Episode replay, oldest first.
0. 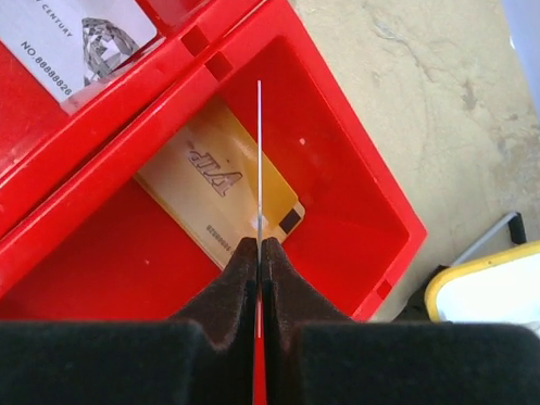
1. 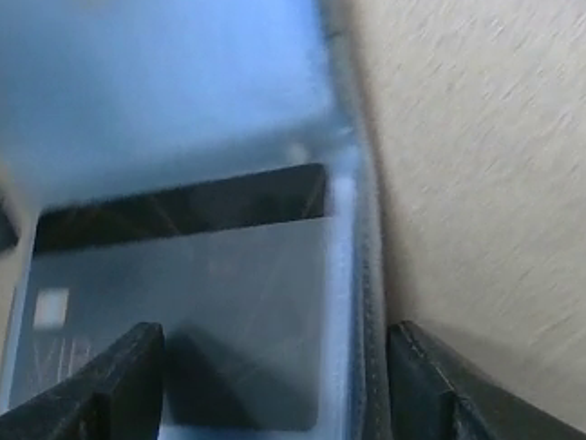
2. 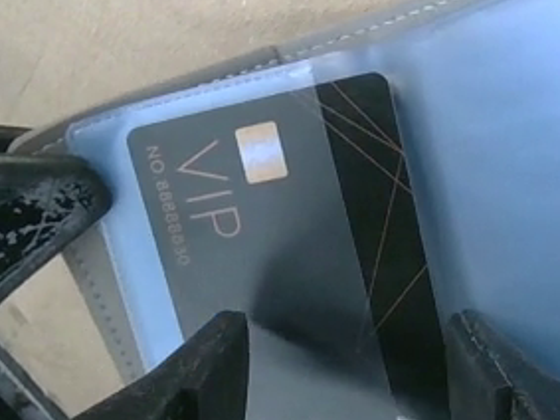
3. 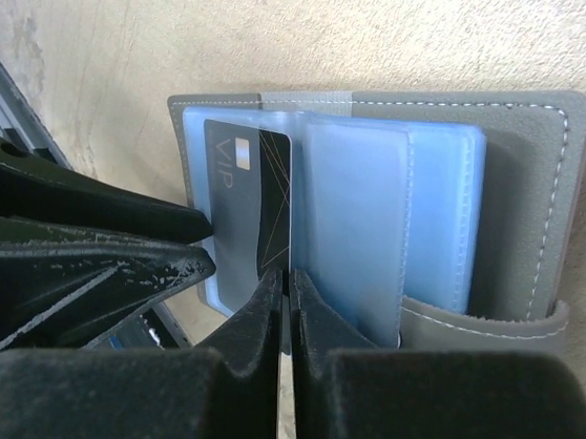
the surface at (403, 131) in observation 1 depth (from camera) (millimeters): 143
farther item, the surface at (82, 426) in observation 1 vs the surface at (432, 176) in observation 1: surface at (432, 176) in observation 1
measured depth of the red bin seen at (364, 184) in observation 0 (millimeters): 176
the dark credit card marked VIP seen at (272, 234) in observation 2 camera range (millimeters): 153
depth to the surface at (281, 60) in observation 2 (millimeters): 149
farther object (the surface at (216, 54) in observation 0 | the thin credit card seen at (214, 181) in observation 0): thin credit card seen at (214, 181) in observation 0
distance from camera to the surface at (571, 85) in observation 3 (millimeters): 87
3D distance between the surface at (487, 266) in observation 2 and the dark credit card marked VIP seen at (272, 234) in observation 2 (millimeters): 43
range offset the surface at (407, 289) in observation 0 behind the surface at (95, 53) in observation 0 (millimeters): 119
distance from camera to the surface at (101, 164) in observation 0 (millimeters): 113
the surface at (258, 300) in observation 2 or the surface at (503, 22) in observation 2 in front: surface at (503, 22) in observation 2
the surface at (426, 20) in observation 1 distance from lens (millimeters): 138
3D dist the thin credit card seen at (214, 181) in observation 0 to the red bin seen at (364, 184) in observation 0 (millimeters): 74
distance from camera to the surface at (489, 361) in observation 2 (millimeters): 111
